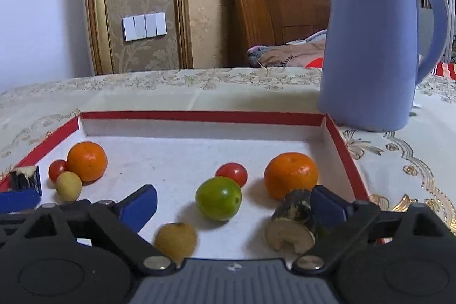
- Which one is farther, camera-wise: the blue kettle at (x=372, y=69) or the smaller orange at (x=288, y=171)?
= blue kettle
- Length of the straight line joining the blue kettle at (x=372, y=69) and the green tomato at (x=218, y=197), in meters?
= 0.252
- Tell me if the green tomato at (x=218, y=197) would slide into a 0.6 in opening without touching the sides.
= no
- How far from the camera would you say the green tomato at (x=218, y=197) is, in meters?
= 0.182
